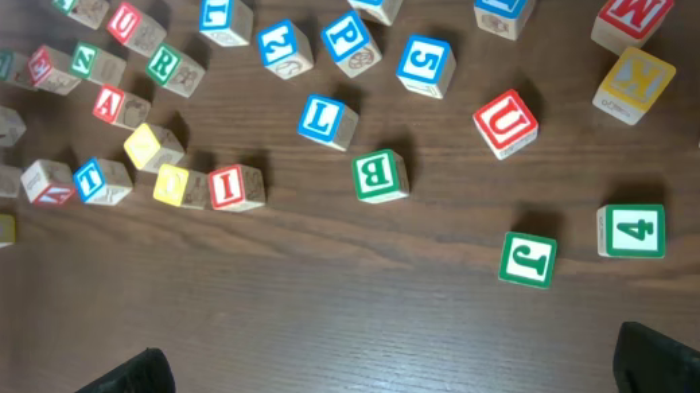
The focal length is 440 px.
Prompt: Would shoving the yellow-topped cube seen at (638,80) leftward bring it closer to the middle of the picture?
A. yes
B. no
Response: A. yes

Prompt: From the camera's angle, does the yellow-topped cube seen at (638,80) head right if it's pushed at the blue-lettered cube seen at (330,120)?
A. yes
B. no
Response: B. no

